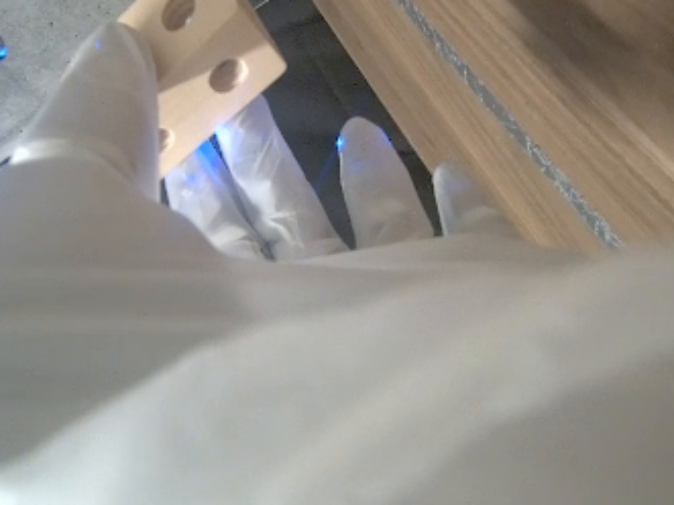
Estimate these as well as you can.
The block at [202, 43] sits 12.3 cm from the camera.
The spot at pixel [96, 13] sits 73.2 cm from the camera.
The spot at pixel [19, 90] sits 77.5 cm from the camera.
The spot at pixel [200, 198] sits 15.1 cm from the camera.
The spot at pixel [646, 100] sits 17.1 cm from the camera.
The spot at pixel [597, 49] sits 17.9 cm from the camera.
